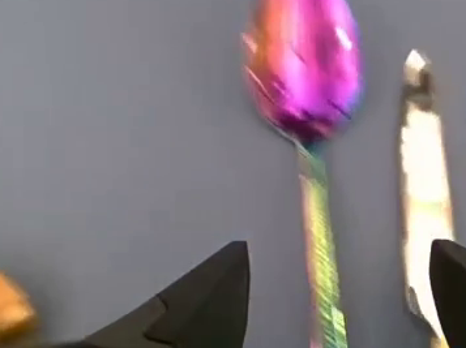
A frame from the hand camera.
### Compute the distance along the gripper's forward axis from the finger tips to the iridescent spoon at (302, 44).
55 mm

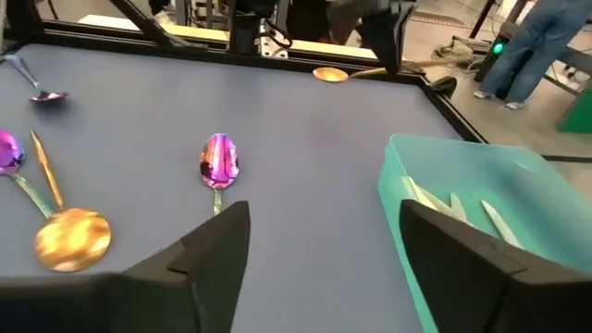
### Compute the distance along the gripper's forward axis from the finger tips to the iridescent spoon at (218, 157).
211 mm

